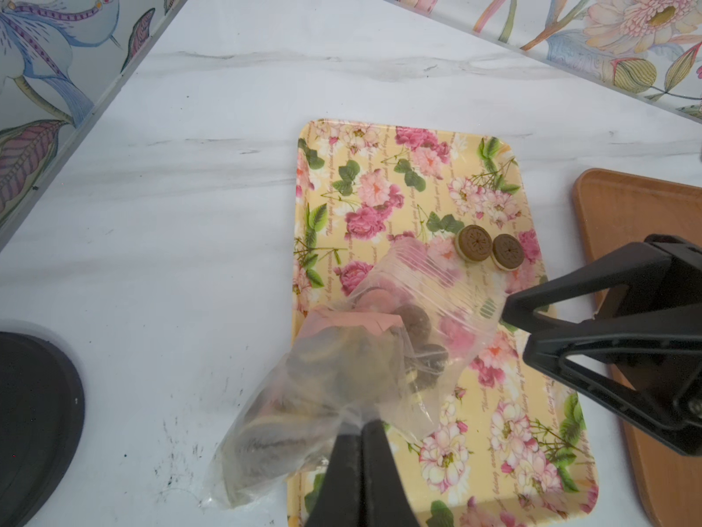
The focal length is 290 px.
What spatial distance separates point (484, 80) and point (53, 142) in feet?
1.47

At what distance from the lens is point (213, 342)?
0.684ft

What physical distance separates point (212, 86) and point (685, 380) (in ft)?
1.19

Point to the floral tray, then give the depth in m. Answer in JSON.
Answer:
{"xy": [493, 456], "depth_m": 0.207}

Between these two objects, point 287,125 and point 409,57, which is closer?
point 287,125

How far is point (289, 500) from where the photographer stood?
174 mm

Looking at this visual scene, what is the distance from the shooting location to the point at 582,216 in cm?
27.6

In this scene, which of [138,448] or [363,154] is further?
[363,154]

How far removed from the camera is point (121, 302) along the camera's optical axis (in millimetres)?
209

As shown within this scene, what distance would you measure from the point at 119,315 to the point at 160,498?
109 mm

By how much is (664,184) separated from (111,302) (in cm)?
52.6

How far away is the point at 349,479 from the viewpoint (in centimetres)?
6.7

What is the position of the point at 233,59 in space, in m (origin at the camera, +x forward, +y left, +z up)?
(0.290, 0.114, 0.187)

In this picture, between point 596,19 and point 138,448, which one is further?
point 596,19

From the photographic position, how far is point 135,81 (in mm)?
266

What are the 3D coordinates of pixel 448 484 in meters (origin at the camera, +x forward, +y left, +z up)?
(0.198, -0.066, -0.138)

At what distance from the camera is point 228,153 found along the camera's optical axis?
0.26 meters

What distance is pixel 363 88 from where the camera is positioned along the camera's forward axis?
0.30 meters
